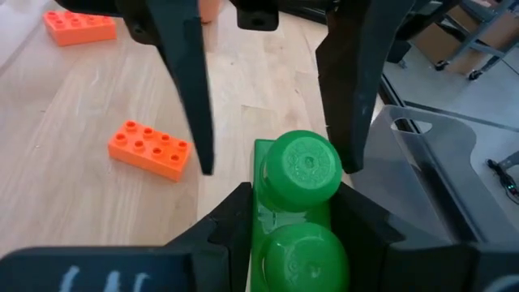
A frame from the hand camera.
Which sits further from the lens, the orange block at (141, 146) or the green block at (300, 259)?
the orange block
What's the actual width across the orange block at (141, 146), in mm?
35 mm
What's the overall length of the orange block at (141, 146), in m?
0.063 m
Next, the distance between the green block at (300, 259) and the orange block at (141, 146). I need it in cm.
18.5 cm
